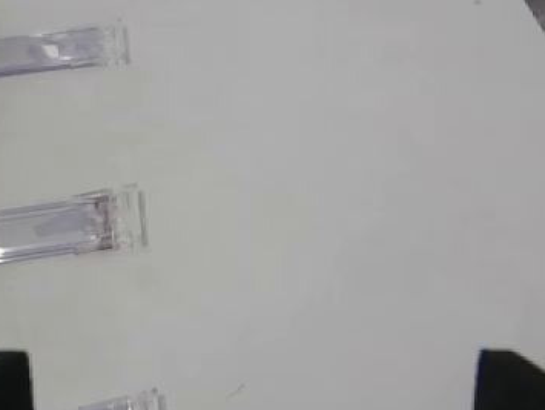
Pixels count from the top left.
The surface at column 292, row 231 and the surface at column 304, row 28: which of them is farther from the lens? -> surface at column 304, row 28
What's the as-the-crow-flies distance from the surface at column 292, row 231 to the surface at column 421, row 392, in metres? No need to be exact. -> 0.10
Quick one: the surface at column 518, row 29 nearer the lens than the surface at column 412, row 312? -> no
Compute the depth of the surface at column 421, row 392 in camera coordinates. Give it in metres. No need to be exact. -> 0.32
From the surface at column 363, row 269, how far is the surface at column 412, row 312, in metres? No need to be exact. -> 0.03
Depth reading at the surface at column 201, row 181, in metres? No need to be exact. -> 0.40
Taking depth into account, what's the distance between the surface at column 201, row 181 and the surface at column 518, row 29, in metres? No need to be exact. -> 0.24
